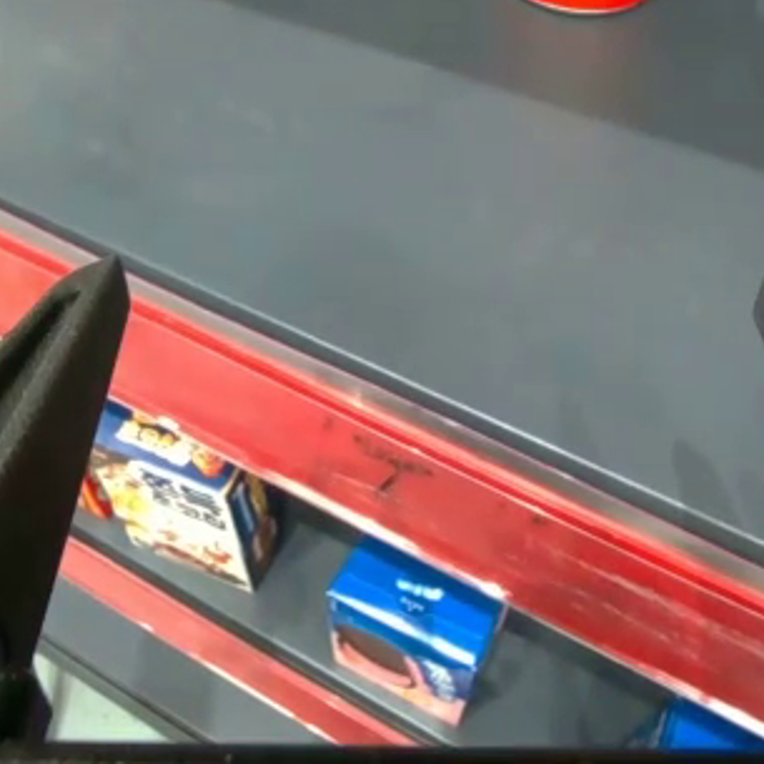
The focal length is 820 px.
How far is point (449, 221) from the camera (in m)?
0.302
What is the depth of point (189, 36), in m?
0.364
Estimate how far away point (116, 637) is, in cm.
85.3
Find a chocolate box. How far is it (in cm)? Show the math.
Location: (419, 622)
Endpoints: (329, 589), (481, 665)
Apparent size = √((481 − 329)² + (665 − 589)²) = 170 px
Actual size ≈ 10.0 cm
Depth = focal length × actual size ÷ apparent size = 820 × 10.0 ÷ 170 = 48.2 cm
